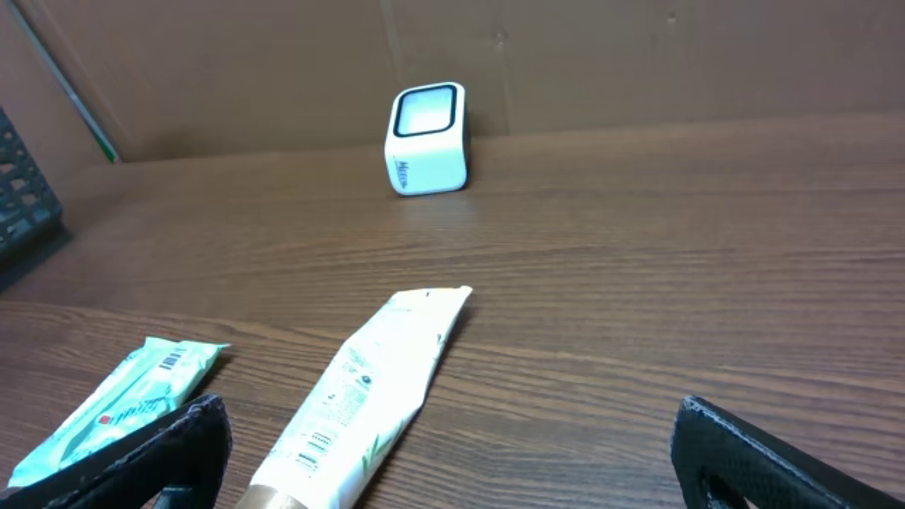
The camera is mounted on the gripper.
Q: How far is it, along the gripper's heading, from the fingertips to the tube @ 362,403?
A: 13.8 centimeters
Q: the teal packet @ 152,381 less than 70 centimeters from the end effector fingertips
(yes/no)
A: yes
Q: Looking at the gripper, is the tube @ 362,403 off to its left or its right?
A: left
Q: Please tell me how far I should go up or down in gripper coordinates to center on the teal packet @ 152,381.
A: down: 15.2 centimeters
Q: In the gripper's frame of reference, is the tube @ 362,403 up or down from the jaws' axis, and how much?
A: down: 12.3 centimeters
